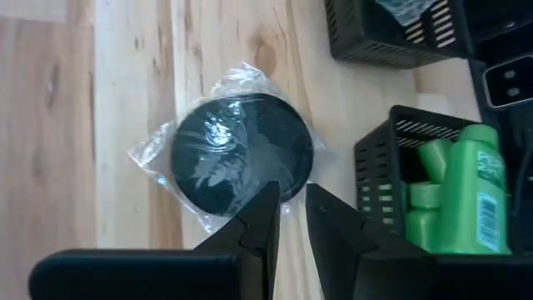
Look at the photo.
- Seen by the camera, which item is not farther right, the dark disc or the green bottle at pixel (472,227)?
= the dark disc
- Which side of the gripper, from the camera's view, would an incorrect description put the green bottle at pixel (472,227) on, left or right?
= left
